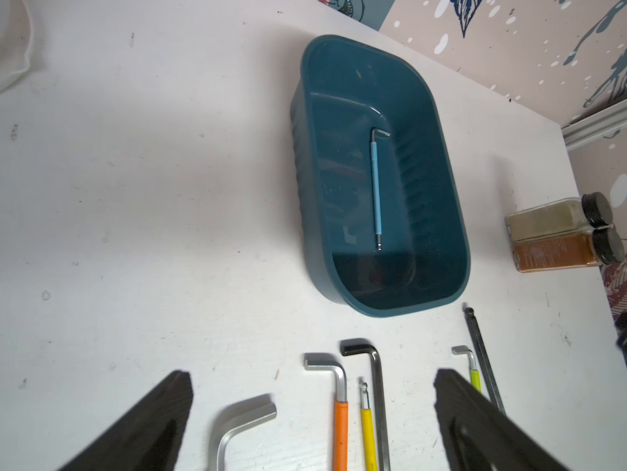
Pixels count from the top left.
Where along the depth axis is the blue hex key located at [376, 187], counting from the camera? About 30.9 cm from the camera.
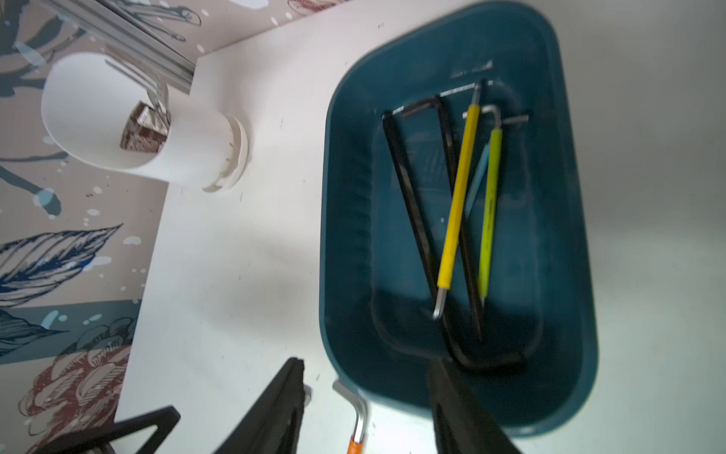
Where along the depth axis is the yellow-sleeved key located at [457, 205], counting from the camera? About 20.5 cm from the camera.
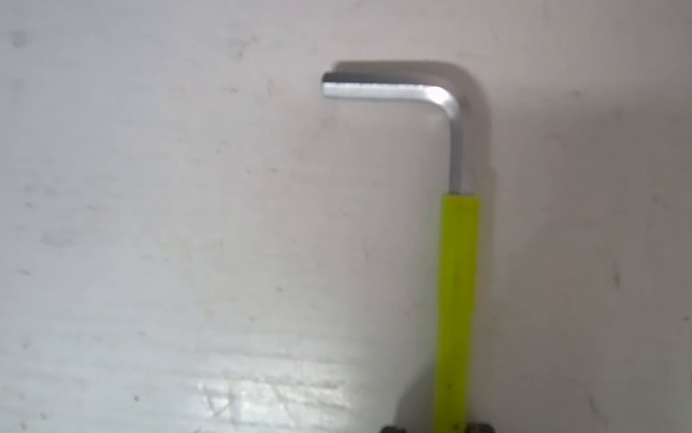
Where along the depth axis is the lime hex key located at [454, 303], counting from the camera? About 7.9 cm from the camera.
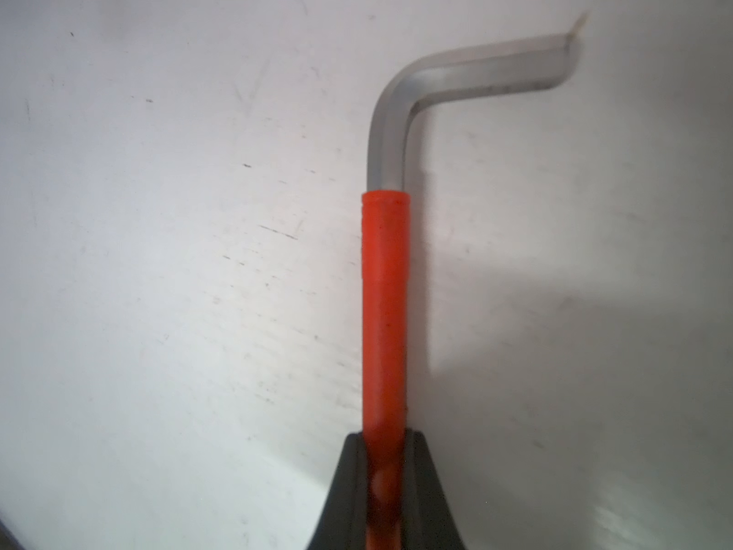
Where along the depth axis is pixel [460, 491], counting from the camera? About 8.1 cm from the camera.
